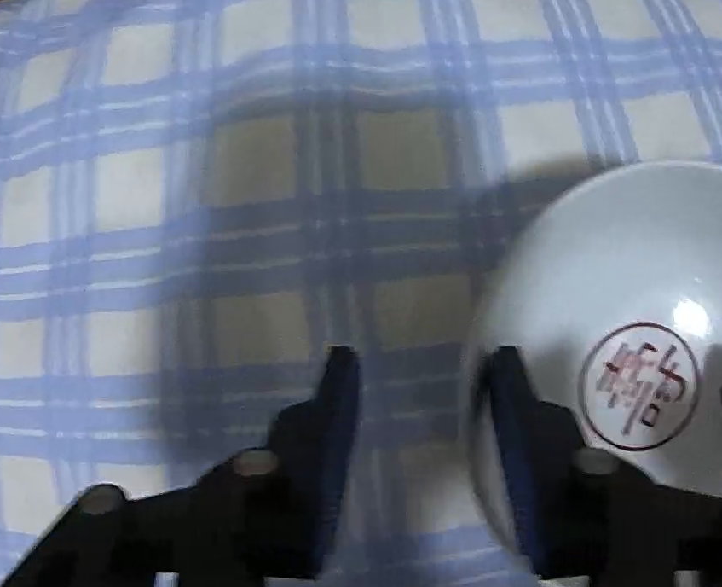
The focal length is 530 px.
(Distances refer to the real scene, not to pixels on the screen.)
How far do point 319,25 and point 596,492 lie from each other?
175mm

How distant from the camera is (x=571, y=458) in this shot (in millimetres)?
79

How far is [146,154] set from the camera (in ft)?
0.566

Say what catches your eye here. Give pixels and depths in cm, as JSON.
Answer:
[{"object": "red round stamp", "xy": [639, 386], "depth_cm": 14.4}, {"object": "white bowl", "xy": [667, 305], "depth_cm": 14.1}]

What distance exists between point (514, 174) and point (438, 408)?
7.9 centimetres

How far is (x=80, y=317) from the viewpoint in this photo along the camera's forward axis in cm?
16.4

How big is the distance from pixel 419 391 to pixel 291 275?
0.052 m

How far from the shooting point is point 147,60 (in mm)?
180

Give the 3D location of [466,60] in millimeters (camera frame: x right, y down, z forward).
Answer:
(37, -84, 173)

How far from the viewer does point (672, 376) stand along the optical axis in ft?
0.467

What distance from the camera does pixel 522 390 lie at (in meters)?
0.098

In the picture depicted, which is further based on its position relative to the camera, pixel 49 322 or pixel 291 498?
pixel 49 322

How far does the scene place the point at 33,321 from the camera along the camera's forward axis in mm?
165

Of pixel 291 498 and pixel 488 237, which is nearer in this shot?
pixel 291 498

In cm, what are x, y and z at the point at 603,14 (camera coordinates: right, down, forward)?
(9.7, -11.2, 17.6)

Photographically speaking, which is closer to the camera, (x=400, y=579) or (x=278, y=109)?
(x=400, y=579)

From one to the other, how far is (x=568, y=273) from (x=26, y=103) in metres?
0.216

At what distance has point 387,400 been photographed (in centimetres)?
15.3
